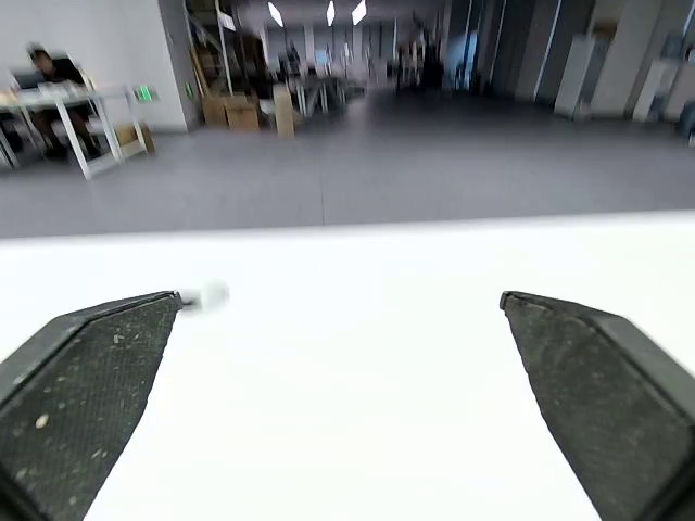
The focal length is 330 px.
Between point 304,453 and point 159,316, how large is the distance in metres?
0.13

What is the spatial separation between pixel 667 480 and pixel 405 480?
144 mm

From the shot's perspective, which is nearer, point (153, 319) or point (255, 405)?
point (153, 319)

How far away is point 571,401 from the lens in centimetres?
6.9

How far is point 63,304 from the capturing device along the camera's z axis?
0.970ft

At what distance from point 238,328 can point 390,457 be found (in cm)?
15.2

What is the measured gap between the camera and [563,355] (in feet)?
0.24

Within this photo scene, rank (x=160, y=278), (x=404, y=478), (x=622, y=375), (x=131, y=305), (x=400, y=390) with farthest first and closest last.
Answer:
1. (x=160, y=278)
2. (x=400, y=390)
3. (x=404, y=478)
4. (x=131, y=305)
5. (x=622, y=375)

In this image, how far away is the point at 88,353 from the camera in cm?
6.4

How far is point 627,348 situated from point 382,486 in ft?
0.48

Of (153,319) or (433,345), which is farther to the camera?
(433,345)

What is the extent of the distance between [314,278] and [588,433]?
0.894 feet

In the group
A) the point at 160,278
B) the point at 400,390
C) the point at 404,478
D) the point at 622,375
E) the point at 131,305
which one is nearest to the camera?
the point at 622,375

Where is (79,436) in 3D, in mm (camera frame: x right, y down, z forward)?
(-49, 29, 61)

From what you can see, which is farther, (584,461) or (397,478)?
(397,478)

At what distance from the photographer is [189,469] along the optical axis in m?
0.18

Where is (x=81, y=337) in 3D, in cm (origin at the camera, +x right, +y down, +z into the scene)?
(-5.0, 1.0, 6.3)

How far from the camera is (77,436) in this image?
6.1cm

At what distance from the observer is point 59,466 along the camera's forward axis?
0.183ft

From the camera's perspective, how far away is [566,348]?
0.07 m

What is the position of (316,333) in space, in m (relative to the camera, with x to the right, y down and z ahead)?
(-0.021, 0.041, 0.260)

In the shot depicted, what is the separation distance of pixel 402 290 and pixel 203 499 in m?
0.21

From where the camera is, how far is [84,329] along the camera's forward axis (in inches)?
2.53
